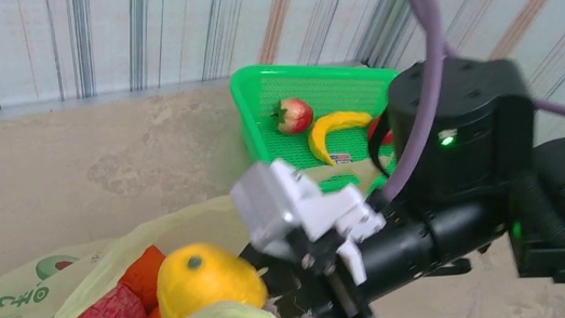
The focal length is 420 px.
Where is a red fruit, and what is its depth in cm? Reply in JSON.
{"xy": [295, 113], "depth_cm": 68.3}
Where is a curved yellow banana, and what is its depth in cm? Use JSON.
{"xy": [342, 120], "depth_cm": 74.3}
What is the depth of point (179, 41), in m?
0.71
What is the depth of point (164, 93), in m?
0.73
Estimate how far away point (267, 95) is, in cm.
69.4
